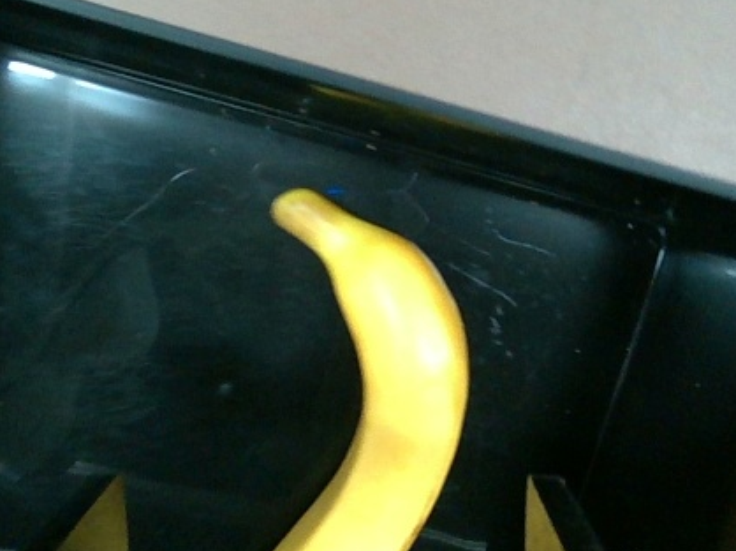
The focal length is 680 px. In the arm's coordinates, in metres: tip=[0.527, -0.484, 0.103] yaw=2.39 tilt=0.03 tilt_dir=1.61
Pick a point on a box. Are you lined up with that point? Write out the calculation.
Box: at (66, 287)
Where the gripper would land: (336, 385)
Error right in the picture ≈ -0.104 m
Error up in the picture ≈ 0.041 m
Picture right, in the arm's axes = (cos(yaw), sin(yaw)) = (cos(2.39), sin(2.39)) = (-0.731, 0.683)
Picture up, in the arm's axes = (-sin(yaw), cos(yaw)) = (-0.683, -0.731)
Move = error right × picture right + error up × picture up = -0.104 × (-0.731, 0.683) + 0.041 × (-0.683, -0.731) = (0.048, -0.101) m
New position = tip + move = (0.527, -0.484) + (0.048, -0.101) = (0.575, -0.585) m
Distance to move = √(0.048² + (-0.101)²) = 0.112 m
Lined up (within 0.02 m)? 0.112 ≥ 0.02, so no
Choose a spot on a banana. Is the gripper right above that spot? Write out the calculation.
Banana: at (374, 481)
Where the gripper would land: (336, 385)
Error right in the picture ≈ 0.013 m
Error up in the picture ≈ -0.022 m
Picture right, in the arm's axes = (cos(yaw), sin(yaw)) = (cos(2.39), sin(2.39)) = (-0.731, 0.683)
Picture up, in the arm's axes = (-sin(yaw), cos(yaw)) = (-0.683, -0.731)
Move = error right × picture right + error up × picture up = 0.013 × (-0.731, 0.683) + (-0.022) × (-0.683, -0.731) = (0.006, 0.025) m
New position = tip + move = (0.527, -0.484) + (0.006, 0.025) = (0.533, -0.459) m
Distance to move = √(0.006² + 0.025²) = 0.026 m
Lined up (within 0.02 m)? 0.026 ≥ 0.02, so no
